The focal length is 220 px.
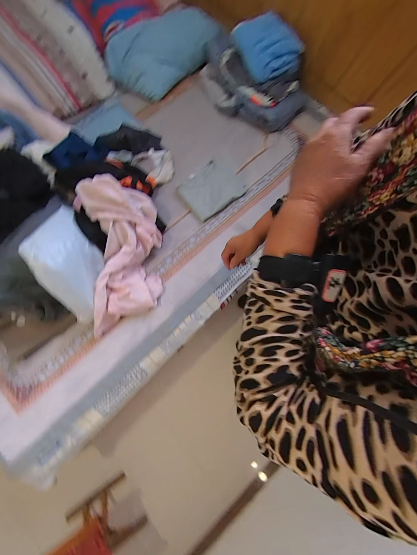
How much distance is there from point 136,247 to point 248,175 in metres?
0.622

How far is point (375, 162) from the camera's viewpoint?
0.242 m

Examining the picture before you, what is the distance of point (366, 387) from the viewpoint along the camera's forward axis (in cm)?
18.2

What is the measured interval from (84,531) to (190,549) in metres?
0.631

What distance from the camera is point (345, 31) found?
2.864 feet

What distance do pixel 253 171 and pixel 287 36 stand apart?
56.2 centimetres

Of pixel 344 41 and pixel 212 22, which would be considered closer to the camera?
pixel 344 41

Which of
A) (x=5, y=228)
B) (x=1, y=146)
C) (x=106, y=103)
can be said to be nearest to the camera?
(x=5, y=228)

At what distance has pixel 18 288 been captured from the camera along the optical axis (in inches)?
29.20

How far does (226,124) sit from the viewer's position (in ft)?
3.643

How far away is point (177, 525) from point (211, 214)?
1610 millimetres

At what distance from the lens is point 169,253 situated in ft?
3.141

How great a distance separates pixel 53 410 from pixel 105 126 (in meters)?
1.255

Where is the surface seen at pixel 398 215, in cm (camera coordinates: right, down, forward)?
(19.5, -6.3, 22.9)

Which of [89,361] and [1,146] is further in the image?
[1,146]

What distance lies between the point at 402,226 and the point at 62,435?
111.7 centimetres

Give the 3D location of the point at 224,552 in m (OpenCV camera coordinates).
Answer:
(0.072, 1.214, 0.987)

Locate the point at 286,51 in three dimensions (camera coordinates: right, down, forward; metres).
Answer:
(0.340, -0.987, 0.978)

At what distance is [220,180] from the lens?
40.91 inches

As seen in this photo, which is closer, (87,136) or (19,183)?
(19,183)

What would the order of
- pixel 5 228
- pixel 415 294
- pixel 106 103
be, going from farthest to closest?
pixel 106 103, pixel 5 228, pixel 415 294

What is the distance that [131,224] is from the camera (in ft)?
2.694

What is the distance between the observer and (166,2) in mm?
1158
